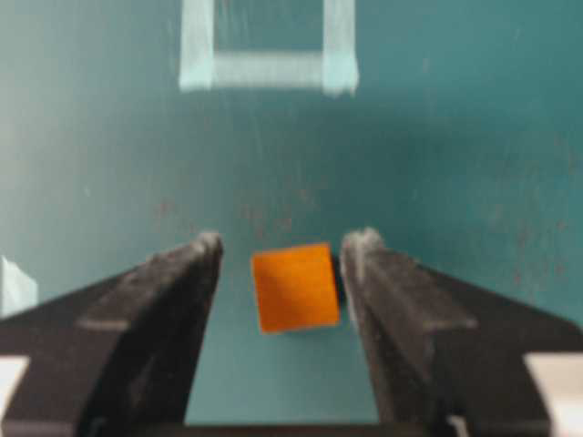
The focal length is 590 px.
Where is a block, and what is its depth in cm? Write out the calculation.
Pixel: (295, 288)
Opposite edges: (293, 247), (304, 329)
Size in pixels = √((304 − 293)² + (329 − 247)²) = 83 px
True size ≈ 2.6 cm
Distance from the camera = focal length × true size / size in pixels = 590 × 2.6 / 83 = 18.5 cm
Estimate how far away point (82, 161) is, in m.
0.20
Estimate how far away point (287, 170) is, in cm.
20.8
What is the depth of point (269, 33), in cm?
21.7
